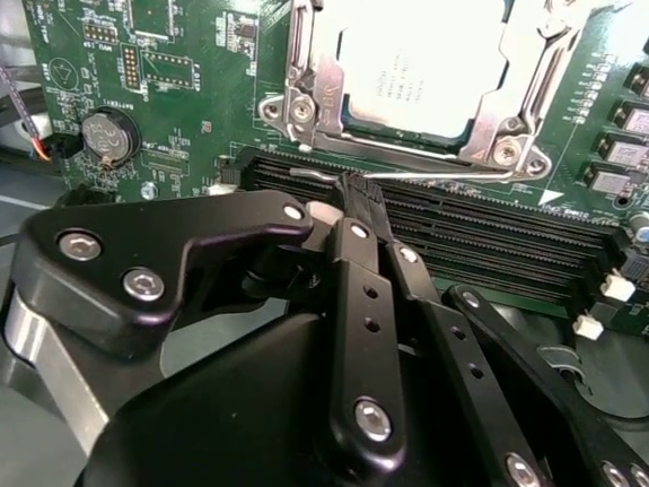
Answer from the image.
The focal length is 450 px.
> Let me know the depth of the spot at (233,165).
Close to 161mm.
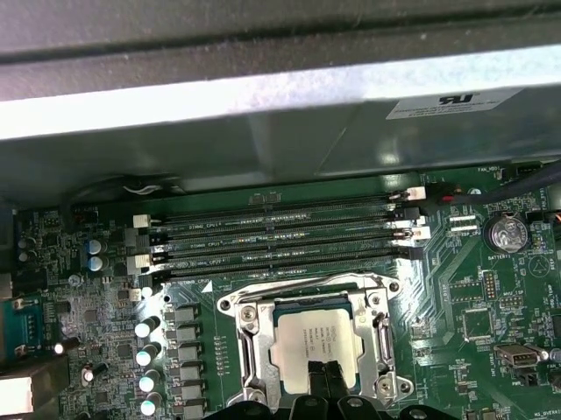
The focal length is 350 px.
> Let me know the depth of the cpu at (316,342).
Close to 184mm.
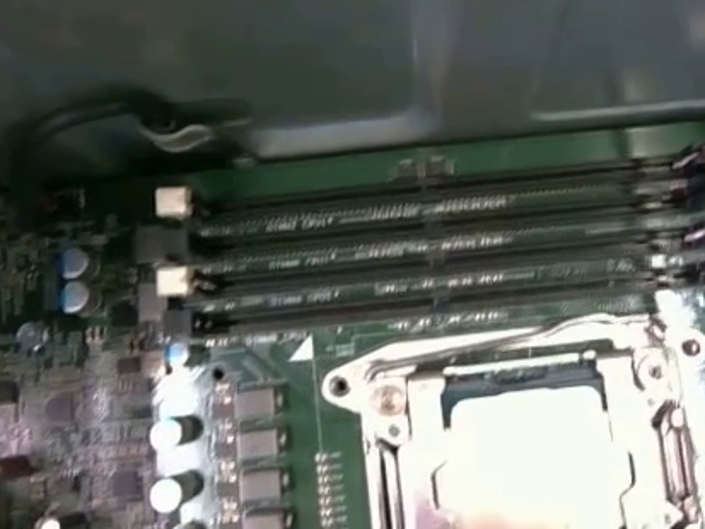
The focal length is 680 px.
> Let me know the depth of the spot at (615,103).
Close to 173mm.
